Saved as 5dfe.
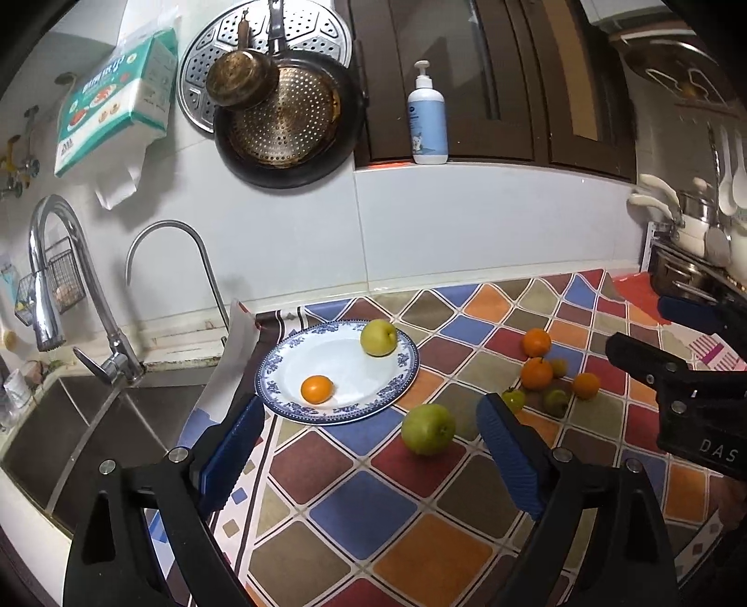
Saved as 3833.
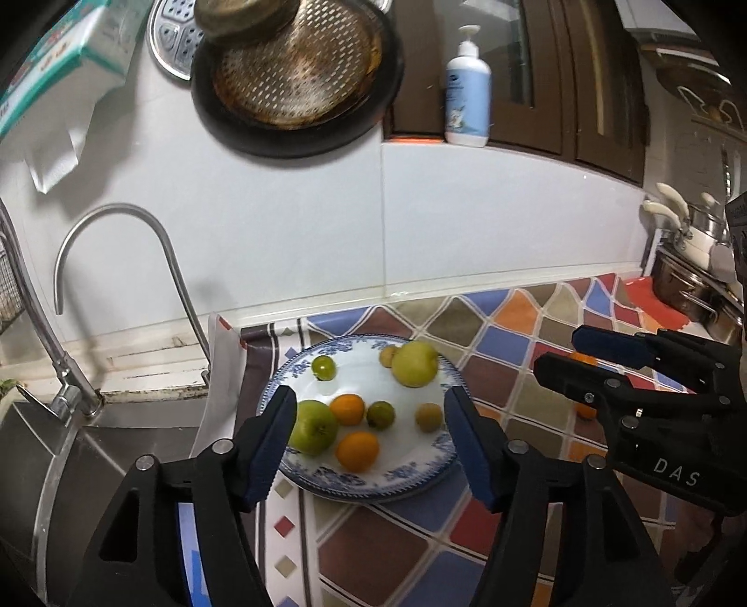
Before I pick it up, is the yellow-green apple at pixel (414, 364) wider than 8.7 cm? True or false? false
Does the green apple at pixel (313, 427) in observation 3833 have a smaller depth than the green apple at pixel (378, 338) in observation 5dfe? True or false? true
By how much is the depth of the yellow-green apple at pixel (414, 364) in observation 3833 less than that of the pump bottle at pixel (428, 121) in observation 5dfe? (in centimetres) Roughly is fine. 8 cm
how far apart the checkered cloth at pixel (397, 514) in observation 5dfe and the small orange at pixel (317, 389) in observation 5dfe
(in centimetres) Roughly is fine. roughly 17 cm
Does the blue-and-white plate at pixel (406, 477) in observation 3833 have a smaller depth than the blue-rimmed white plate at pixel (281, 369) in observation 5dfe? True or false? true
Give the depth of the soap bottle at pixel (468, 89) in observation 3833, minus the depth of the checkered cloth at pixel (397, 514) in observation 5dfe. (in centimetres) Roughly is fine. 7 cm
